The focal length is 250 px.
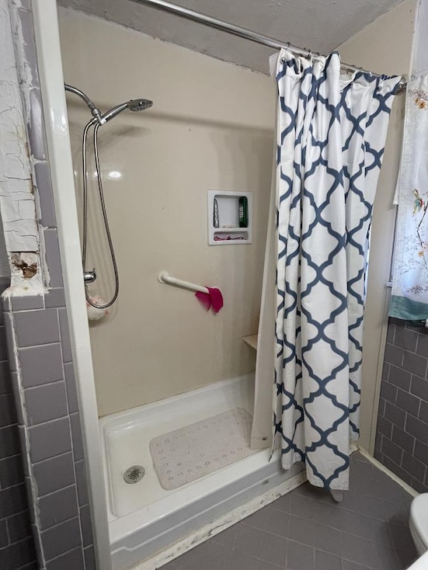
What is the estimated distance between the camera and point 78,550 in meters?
0.78

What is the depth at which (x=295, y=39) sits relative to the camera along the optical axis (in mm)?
1285

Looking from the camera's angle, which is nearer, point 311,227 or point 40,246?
point 40,246

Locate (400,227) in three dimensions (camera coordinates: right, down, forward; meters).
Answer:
(0.85, -0.26, 1.12)

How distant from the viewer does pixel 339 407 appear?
1.02 metres

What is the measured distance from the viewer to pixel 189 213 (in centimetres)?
151

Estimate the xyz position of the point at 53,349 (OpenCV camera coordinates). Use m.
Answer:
(-0.41, 0.16, 0.67)

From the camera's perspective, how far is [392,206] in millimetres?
1161

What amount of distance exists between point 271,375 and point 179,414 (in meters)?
0.77

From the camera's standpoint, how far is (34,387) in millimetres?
664

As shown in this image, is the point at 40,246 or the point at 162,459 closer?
the point at 40,246

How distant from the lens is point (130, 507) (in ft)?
3.67

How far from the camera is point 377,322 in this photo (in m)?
1.29

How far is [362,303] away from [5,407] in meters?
1.30

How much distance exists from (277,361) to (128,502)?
885 mm

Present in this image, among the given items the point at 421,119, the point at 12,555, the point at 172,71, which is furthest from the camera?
the point at 172,71

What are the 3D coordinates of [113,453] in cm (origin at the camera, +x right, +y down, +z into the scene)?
(-53, 89, 140)

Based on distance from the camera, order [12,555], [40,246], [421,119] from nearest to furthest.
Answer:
1. [40,246]
2. [12,555]
3. [421,119]

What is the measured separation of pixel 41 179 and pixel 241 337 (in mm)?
1508

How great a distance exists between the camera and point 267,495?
1.23 metres

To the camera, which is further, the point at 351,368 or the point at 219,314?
the point at 219,314

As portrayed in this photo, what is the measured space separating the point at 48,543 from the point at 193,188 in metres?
1.53

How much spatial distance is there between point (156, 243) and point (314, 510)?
152cm
